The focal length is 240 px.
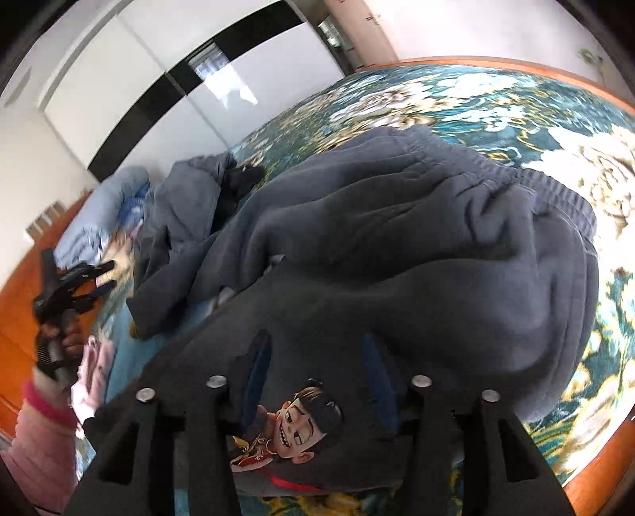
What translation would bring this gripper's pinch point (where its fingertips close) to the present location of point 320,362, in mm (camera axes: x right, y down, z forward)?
(2, 21, 18)

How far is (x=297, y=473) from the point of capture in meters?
0.109

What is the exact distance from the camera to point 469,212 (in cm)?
12.3

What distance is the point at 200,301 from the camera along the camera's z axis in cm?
29.5

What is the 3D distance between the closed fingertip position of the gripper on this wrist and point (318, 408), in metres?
0.048

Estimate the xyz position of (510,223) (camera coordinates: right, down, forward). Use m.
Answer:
(0.108, -0.027, 0.101)

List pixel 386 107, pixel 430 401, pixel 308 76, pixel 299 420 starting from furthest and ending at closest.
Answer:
pixel 308 76 > pixel 386 107 > pixel 299 420 > pixel 430 401

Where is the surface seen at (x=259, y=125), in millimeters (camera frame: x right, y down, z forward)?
(-421, -1088, 1524)

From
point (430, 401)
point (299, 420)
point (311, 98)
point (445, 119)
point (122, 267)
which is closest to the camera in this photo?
point (430, 401)

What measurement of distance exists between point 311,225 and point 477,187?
0.125 metres

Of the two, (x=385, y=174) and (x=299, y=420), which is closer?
(x=299, y=420)

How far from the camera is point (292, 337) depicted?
0.164 metres

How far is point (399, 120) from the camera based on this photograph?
1.127 feet

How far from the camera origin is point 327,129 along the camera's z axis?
503 millimetres

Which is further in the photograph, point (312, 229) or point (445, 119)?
point (445, 119)

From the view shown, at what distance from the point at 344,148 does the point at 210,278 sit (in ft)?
0.681

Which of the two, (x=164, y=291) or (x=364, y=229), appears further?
(x=164, y=291)

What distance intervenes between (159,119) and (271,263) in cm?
188.3

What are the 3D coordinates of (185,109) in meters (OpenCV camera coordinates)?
(-0.944, -1.177, 1.276)

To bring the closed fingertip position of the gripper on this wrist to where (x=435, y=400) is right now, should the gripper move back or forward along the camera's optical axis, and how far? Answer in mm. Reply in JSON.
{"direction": "back", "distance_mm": 69}

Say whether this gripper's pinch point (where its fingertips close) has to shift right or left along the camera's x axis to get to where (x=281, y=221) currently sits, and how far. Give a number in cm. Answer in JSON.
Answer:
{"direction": "left", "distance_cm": 3.0}

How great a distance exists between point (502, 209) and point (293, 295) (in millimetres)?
154

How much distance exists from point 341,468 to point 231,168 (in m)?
0.563

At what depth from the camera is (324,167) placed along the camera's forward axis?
0.668 feet

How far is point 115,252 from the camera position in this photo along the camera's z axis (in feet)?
2.843

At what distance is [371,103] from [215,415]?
0.653 metres

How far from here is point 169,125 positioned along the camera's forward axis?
51.45 inches
